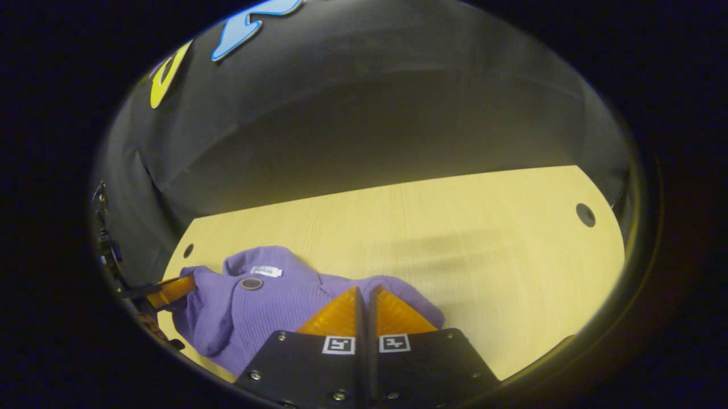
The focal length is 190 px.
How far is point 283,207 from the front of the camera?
1.006 feet

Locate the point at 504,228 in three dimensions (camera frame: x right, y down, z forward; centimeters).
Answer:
(16.1, 2.5, 16.4)

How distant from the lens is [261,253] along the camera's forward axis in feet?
0.688

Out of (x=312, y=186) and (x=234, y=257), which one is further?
(x=312, y=186)

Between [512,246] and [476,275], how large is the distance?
59 mm

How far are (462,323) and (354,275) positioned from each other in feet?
0.400

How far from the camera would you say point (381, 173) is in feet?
0.862

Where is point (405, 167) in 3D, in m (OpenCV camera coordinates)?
(0.058, -0.068, 0.252)

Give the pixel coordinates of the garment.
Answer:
(273, 307)

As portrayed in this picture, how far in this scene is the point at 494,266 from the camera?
0.139m

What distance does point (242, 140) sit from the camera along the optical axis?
222 mm

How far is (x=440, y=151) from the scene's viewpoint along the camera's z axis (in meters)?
0.225

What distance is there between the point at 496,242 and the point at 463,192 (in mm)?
94

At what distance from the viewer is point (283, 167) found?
0.262 meters

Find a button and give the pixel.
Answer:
[251,284]

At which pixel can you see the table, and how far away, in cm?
[454, 226], 18.9 cm

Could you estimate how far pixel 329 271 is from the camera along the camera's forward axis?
0.189 m

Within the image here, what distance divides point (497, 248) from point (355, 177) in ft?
0.722

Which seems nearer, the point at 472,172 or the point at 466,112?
the point at 466,112
